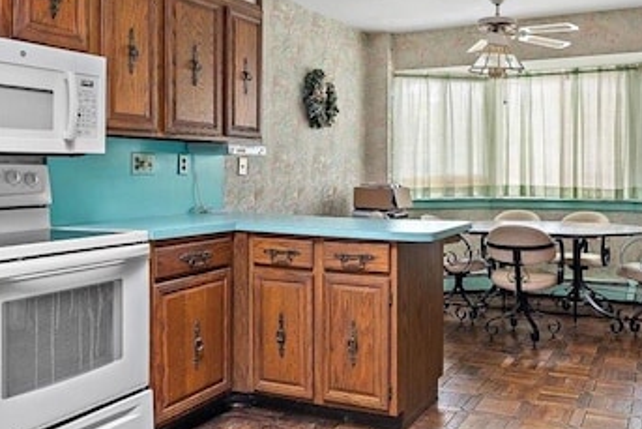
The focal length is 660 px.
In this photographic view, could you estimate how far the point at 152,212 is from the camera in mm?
3608

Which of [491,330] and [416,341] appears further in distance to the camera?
[491,330]

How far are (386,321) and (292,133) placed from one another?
250cm

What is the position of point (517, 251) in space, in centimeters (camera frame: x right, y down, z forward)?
(133, 25, 442)

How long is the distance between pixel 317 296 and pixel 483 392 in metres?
1.06

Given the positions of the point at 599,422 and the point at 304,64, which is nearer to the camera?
the point at 599,422

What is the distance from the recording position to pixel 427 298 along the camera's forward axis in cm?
318

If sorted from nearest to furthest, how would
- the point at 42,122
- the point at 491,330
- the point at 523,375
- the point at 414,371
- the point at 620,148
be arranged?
the point at 42,122 → the point at 414,371 → the point at 523,375 → the point at 491,330 → the point at 620,148

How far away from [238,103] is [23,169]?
1253mm

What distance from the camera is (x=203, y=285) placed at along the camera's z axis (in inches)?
122

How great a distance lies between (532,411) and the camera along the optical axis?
124 inches

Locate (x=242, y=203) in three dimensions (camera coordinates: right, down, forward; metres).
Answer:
(-0.51, -0.08, 4.51)

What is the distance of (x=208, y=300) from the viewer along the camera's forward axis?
3.14 metres

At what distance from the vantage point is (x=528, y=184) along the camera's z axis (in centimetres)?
606

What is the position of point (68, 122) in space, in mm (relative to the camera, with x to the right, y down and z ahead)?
(-964, -359, 2639)

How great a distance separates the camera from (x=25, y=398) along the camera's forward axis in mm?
2291

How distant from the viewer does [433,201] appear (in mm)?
6247

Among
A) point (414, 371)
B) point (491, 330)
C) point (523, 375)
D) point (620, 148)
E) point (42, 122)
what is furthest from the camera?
point (620, 148)

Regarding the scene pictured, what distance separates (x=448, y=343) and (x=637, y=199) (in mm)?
2359

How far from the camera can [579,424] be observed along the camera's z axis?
2.97 meters

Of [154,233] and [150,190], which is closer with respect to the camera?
[154,233]

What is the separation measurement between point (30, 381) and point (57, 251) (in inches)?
16.6

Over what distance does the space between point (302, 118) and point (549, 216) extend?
8.07 feet
